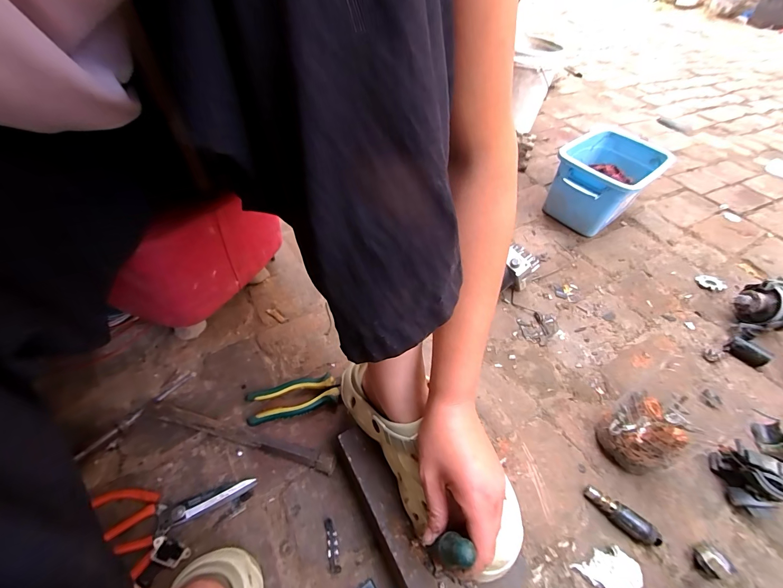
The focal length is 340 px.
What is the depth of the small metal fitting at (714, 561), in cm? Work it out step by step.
Edges: (693, 547), (728, 576)
True size ≈ 5.4 cm
Size in the image = √((728 - 693)² + (576 - 547)²) = 45 px
Distance = focal length × true size / size in the image = 340 × 5.4 / 45 = 40.8 cm
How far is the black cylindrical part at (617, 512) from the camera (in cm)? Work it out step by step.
Edges: (583, 489), (661, 544)
True size ≈ 12.2 cm
Size in the image = √((661 - 583)² + (544 - 489)²) = 95 px
Distance = focal length × true size / size in the image = 340 × 12.2 / 95 = 43.7 cm
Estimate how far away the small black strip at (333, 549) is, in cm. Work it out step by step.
Edges: (329, 517), (335, 573)
True size ≈ 6.5 cm
Size in the image = √((335 - 329)² + (573 - 517)²) = 56 px
Distance = focal length × true size / size in the image = 340 × 6.5 / 56 = 39.5 cm
